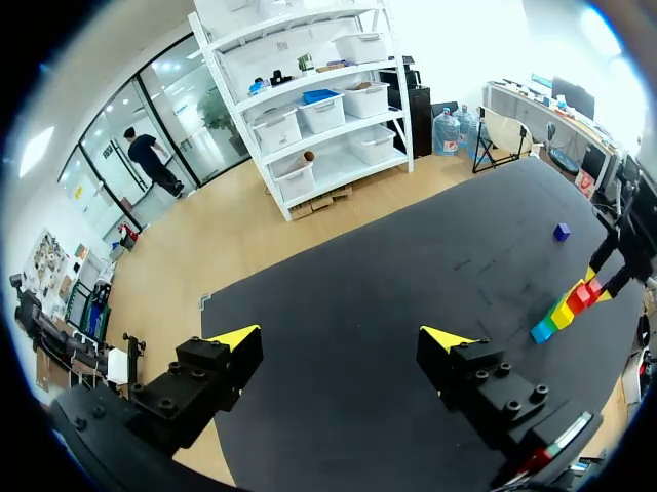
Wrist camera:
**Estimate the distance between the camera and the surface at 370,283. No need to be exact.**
0.4m

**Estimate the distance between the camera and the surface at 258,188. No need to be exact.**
2.1m

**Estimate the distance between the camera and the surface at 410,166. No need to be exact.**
1.7m

